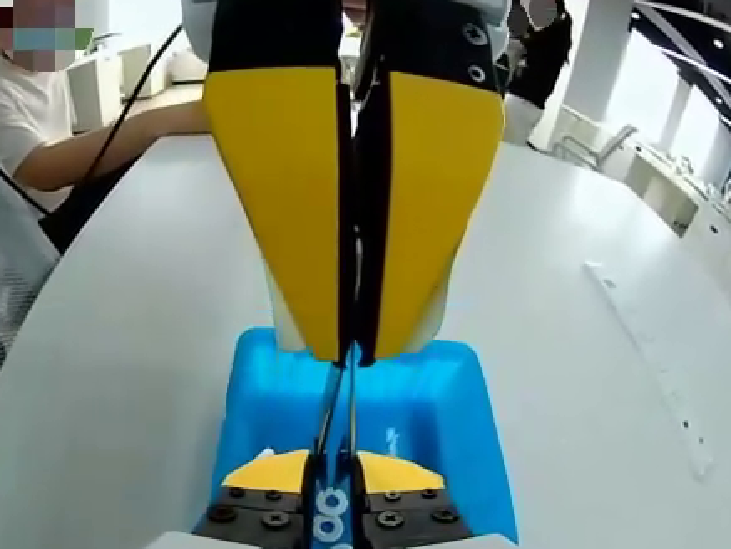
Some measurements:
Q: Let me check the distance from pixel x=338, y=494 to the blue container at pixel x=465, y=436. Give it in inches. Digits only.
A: 2.8
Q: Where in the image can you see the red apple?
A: Not in view.
